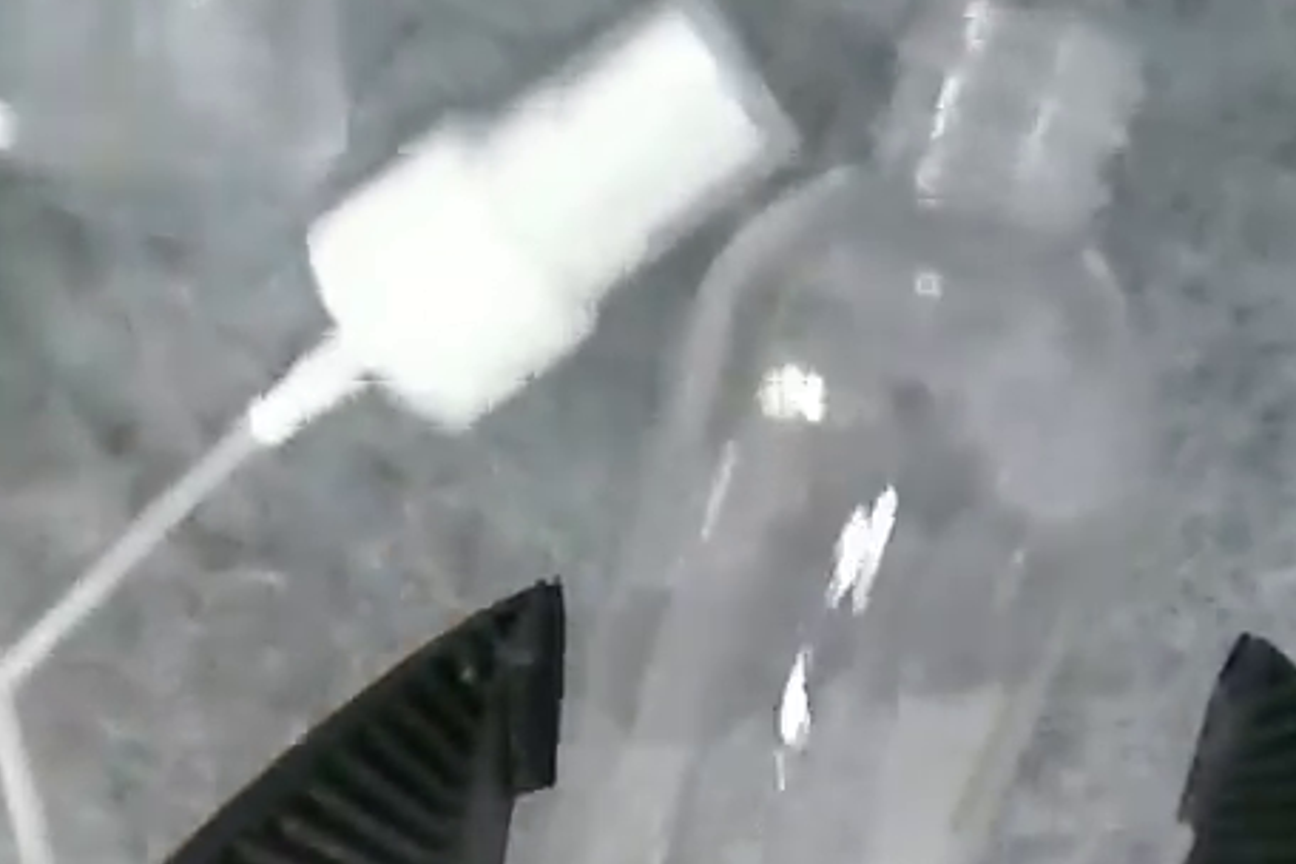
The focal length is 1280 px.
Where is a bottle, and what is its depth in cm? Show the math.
Pixel: (893, 476)
Endpoints: (651, 472), (1093, 611)
Size in the image = √((1093 − 651)² + (611 − 472)²) = 463 px
True size ≈ 5.2 cm
Distance from the camera = focal length × true size / size in the image = 1280 × 5.2 / 463 = 14.4 cm
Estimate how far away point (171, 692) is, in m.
0.149
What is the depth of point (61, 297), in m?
0.131
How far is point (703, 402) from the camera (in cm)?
13.5
